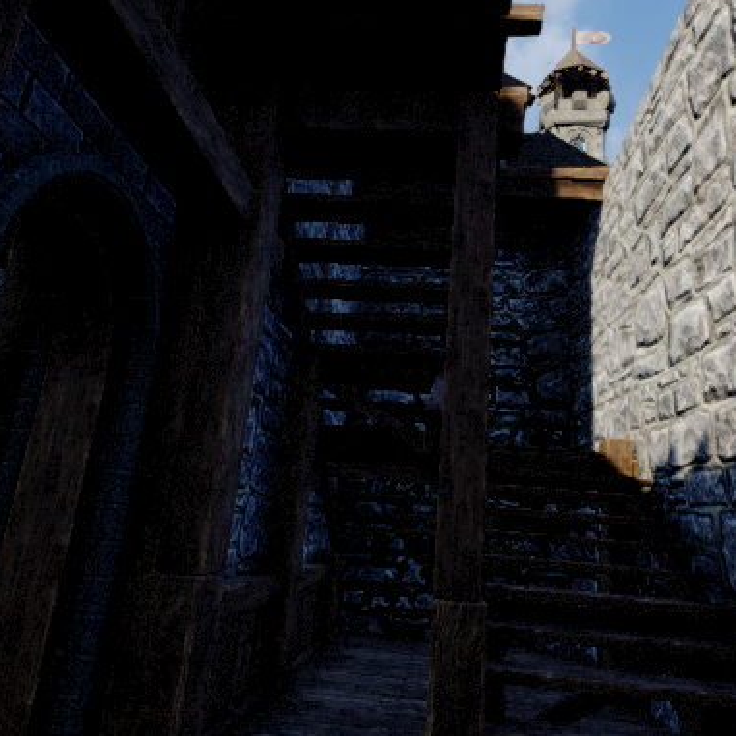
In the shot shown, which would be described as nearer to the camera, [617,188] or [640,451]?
[640,451]

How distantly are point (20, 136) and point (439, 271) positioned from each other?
25.6 feet

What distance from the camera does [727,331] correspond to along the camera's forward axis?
416 cm

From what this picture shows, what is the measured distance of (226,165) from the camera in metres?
3.28

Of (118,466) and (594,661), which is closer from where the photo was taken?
(118,466)

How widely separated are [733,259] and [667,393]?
60.4 inches

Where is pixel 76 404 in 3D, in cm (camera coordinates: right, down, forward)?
(-150, 18, 328)

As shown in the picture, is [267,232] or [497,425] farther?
[497,425]

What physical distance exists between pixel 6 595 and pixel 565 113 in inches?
2620

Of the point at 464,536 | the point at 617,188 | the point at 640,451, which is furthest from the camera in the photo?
the point at 617,188

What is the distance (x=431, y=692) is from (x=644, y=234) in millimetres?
4972

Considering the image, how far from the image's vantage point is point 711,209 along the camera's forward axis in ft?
14.7

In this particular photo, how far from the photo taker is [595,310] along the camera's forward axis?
8151 millimetres

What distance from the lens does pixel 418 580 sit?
8655 millimetres

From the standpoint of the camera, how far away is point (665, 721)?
16.7ft

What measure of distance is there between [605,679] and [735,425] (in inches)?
73.0

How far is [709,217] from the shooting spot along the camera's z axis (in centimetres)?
451

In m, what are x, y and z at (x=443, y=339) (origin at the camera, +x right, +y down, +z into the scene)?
(1.19, -0.48, 9.49)

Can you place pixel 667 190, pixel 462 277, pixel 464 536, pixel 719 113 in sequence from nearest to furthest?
pixel 464 536
pixel 462 277
pixel 719 113
pixel 667 190

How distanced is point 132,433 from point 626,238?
570cm

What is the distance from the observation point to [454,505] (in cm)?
319

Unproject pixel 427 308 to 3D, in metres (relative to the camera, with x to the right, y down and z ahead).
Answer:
(0.97, -0.97, 9.65)

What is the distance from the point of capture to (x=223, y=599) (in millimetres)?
3827
